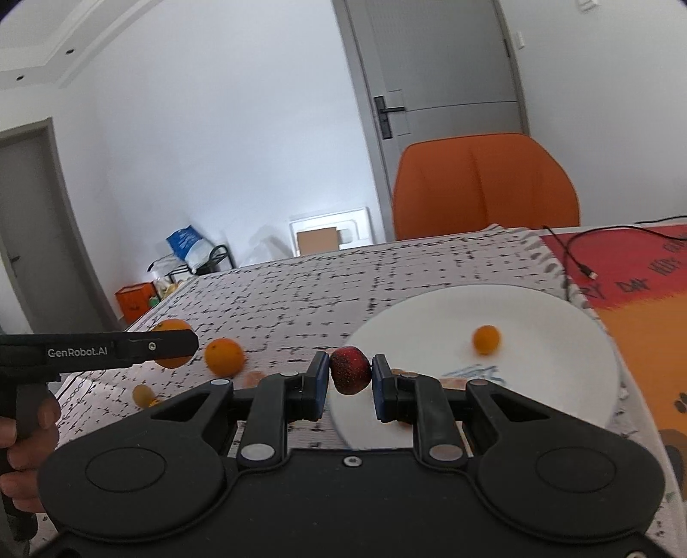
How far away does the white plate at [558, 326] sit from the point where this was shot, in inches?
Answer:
8 inches
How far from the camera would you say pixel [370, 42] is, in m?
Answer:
1.31 metres
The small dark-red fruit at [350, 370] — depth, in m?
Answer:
0.12 metres
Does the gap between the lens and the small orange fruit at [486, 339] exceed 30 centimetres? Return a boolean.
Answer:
False
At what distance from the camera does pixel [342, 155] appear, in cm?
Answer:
162 centimetres
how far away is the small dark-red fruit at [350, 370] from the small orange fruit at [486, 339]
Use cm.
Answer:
16 centimetres
